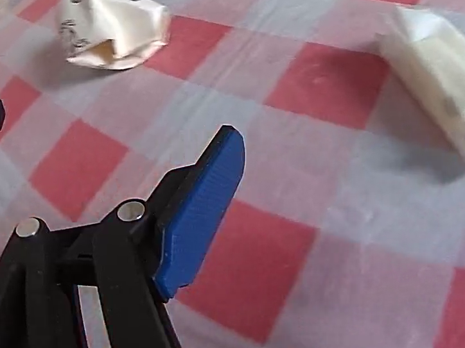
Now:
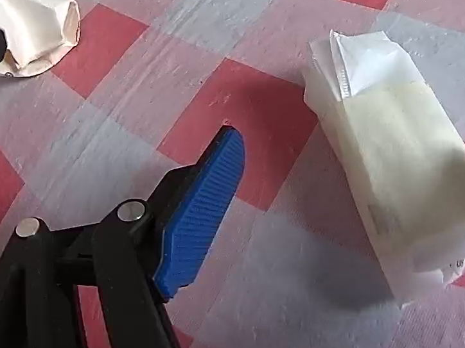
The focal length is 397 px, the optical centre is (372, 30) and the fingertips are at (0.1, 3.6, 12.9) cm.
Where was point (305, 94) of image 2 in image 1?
[380, 51]
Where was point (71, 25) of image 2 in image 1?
[163, 27]
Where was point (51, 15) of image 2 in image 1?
[147, 16]
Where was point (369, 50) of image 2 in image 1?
[424, 16]
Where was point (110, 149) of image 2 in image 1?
[219, 110]
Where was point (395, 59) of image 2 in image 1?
[440, 22]
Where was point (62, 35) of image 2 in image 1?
[156, 34]
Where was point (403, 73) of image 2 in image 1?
[447, 30]
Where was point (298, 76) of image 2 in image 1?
[370, 45]
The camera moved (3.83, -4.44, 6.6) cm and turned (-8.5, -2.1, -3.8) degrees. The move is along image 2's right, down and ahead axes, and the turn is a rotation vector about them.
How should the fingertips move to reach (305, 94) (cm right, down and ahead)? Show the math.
In image 1: (380, 51)
Lens distortion: small
With the camera's turn undone = (380, 51) rotated by (8.5, 2.1, 3.8) degrees = (395, -7)
Disparity in y = -7 - 94 = -101 px
Pixels from centre = -7 - 30 = -37 px
Depth = (focal length × move down - pixels from centre × move ahead) / disparity = (397 × (-4.44) - (-37) × 6.6) / (-101) = (-1762.68 - (-244.2)) / (-101) = -1518.48 / (-101) = 15.0 cm
Right of the camera = (x - centre x) × depth / focal length = (305 - 372) × 15.0 / 397 = -2.5 cm
Down from the camera = (y - centre y) × depth / focal length = (94 - 30) × 15.0 / 397 = 2.4 cm
Offset = (right, down, depth) - fingertips = (-2.5, 2.4, 15.0) - (0.1, 3.6, 12.9) = (-2.6, -1.2, 2.1) cm
Is that point where the fingertips would close? no
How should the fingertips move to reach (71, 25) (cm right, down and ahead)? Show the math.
In image 1: (163, 27)
Lens distortion: too large to triangulate
Depth ≈ 17.6 cm
Right of the camera ≈ -16.9 cm
Down from the camera ≈ -0.3 cm
Offset = (right, down, depth) - fingertips = (-16.9, -0.3, 17.6) - (0.1, 3.6, 12.9) = (-17.0, -3.9, 4.7) cm
Is that point where the fingertips would close? no
